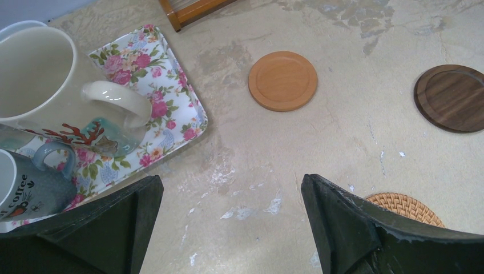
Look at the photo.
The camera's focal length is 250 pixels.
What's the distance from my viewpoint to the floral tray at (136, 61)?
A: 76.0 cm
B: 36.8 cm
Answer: B
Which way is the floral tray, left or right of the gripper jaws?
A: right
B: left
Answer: B
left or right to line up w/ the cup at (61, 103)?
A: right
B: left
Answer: B
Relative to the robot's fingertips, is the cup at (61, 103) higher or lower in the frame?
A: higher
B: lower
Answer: A
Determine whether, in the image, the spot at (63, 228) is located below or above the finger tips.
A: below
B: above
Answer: A
